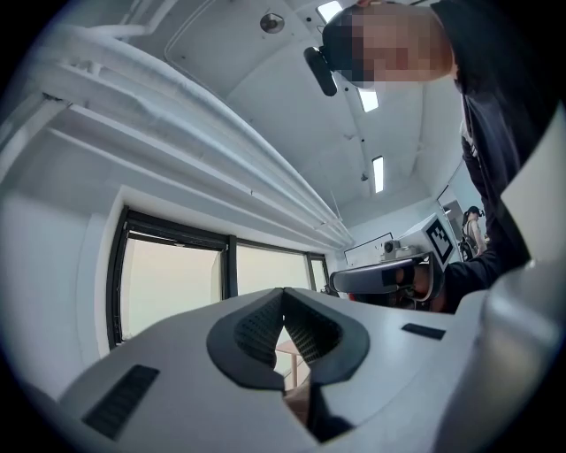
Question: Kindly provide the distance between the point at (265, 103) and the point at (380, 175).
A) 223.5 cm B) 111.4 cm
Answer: A

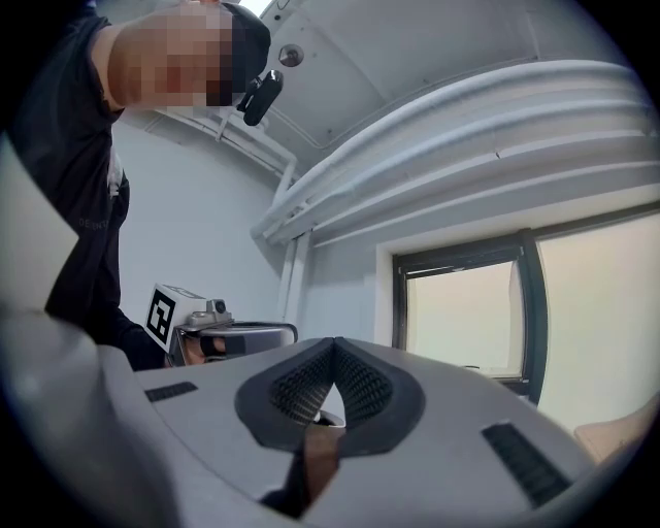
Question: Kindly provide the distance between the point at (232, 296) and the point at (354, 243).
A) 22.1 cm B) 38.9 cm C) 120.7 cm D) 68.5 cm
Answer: C

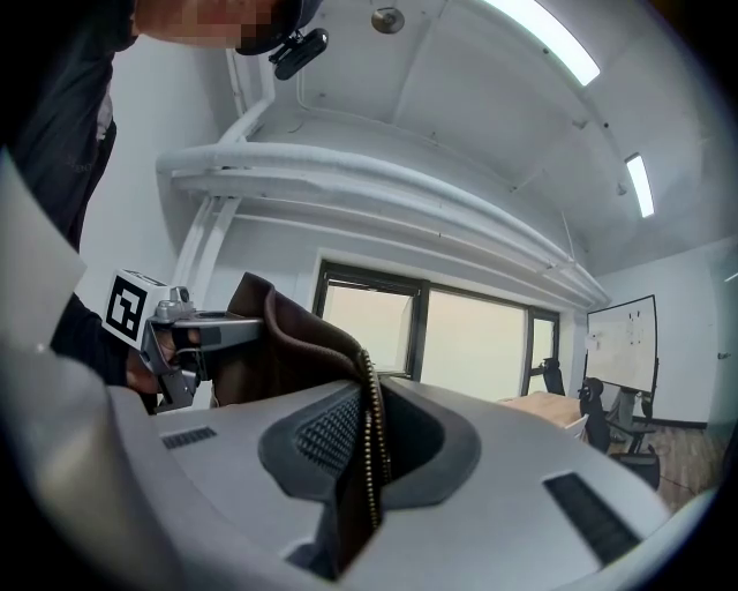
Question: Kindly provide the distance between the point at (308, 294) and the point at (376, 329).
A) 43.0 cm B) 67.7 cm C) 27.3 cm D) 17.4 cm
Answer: B

